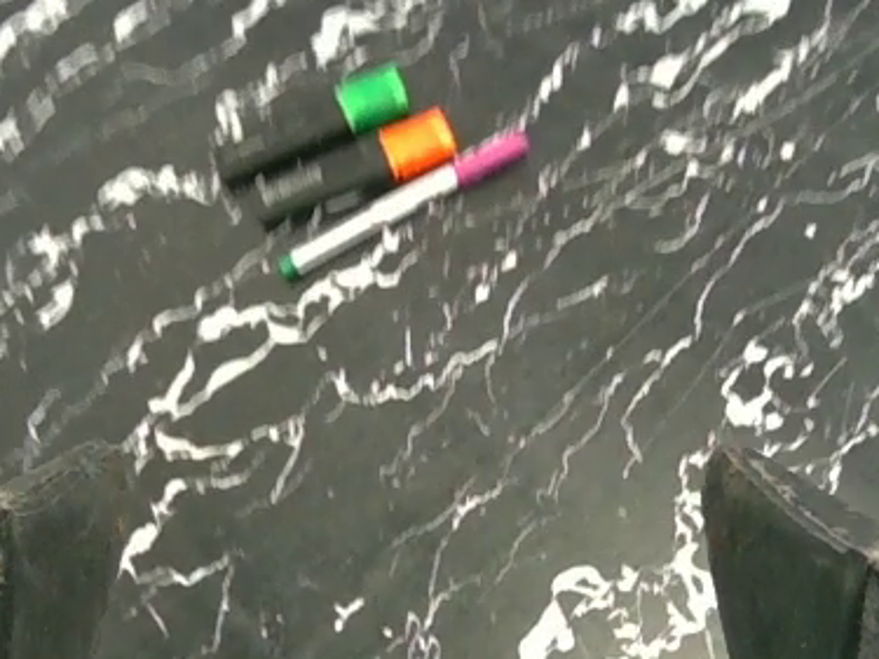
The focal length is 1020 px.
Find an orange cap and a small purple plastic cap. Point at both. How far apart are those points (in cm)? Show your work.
Orange cap: pixel (418, 141), depth ≈ 52.1 cm
Small purple plastic cap: pixel (502, 148), depth ≈ 52.2 cm
Offset in the image plane ≈ 4.3 cm
Depth offset = 52.2 - 52.1 = 0.1 cm
Distance = sqrt(offset in the image plane^2 + depth offset^2) = sqrt(4.3^2 + 0.1^2) = 4.3 cm
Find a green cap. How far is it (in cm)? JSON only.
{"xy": [371, 94], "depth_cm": 53.8}
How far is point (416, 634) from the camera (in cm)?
42.2
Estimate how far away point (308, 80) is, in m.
0.569
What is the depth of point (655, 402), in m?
0.459
